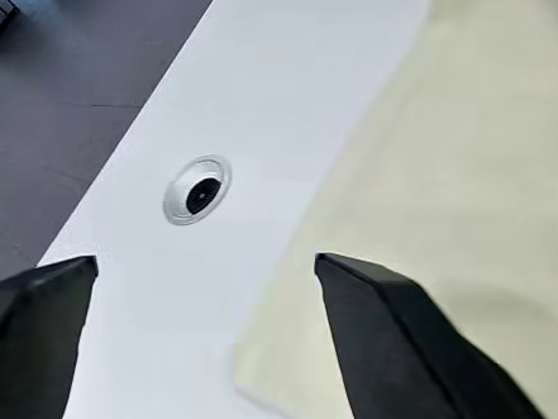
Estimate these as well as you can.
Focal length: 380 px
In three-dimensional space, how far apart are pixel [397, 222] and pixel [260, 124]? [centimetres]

Looks like 16.1cm.

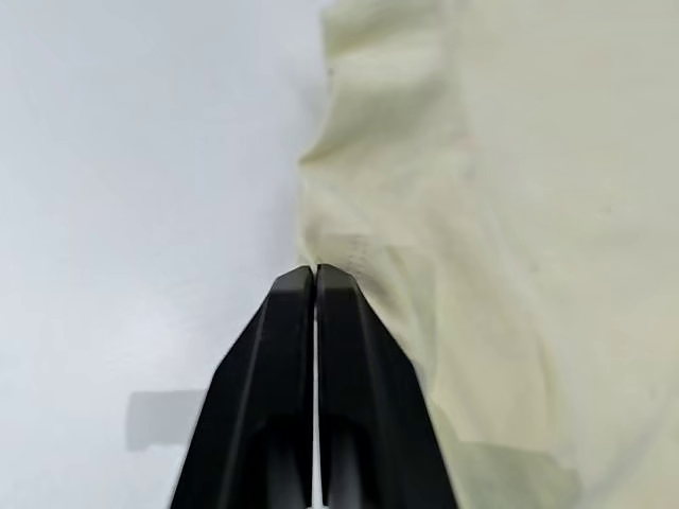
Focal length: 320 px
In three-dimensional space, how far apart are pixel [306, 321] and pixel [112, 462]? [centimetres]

Looks like 10.1cm.

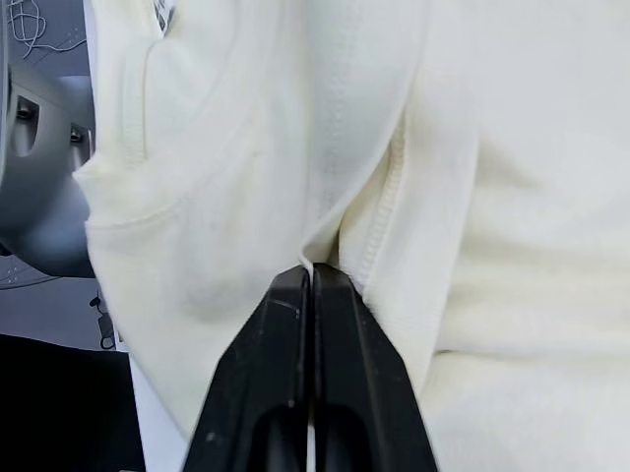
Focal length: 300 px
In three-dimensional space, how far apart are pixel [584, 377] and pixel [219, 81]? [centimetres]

Looks like 14.7cm.

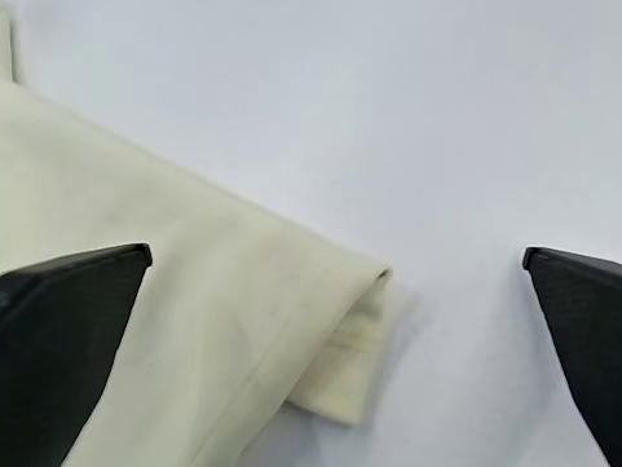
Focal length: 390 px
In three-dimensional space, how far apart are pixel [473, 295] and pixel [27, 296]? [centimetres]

Looks like 9.4cm.

